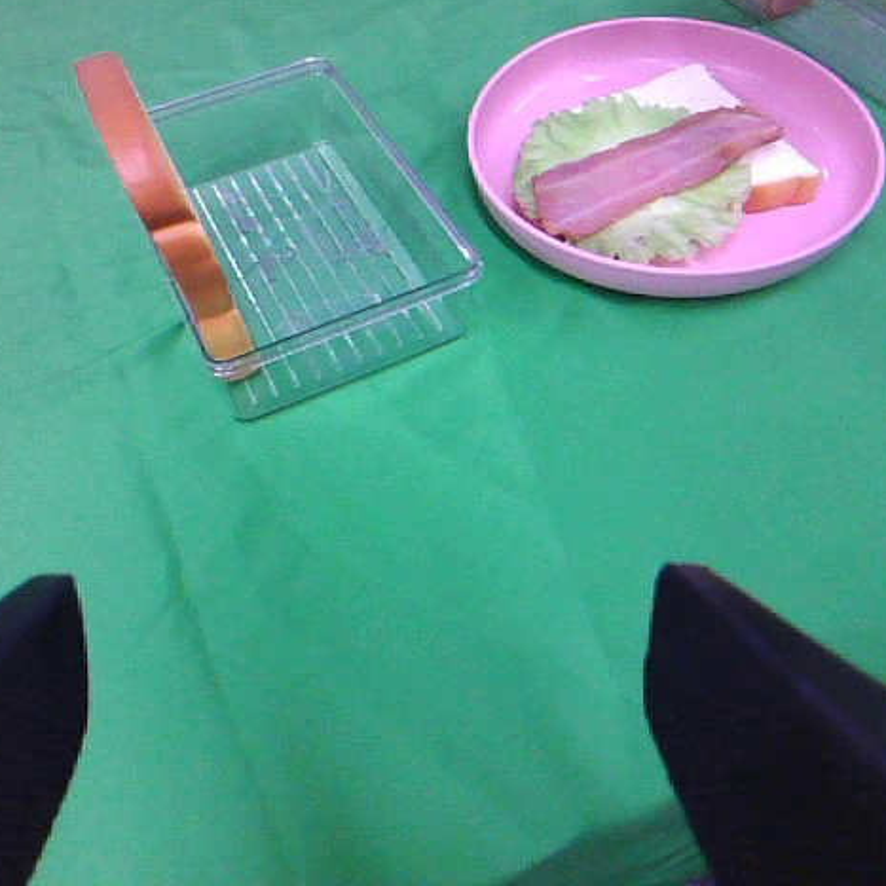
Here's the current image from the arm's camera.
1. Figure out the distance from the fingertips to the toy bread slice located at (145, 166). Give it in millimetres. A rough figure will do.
About 282 mm from the toy bread slice located at (145, 166).
